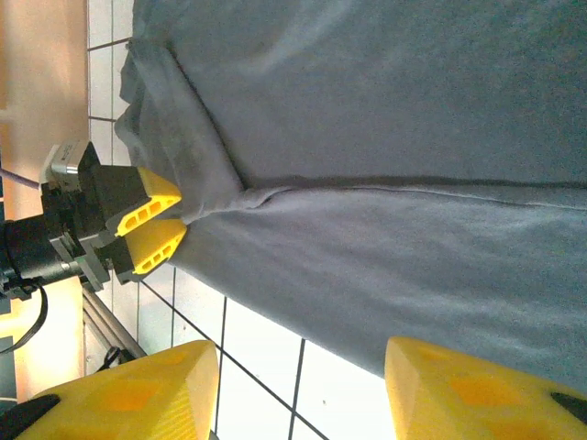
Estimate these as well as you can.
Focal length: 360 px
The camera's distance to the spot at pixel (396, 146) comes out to 19.7 cm.
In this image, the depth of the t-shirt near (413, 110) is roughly 18.9 cm.
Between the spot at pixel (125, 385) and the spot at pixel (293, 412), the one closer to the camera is the spot at pixel (125, 385).
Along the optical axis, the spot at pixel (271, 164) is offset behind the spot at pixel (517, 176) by 11.2 cm.
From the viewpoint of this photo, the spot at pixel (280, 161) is 26.3 cm away.
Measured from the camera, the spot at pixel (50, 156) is 27.9 cm away.
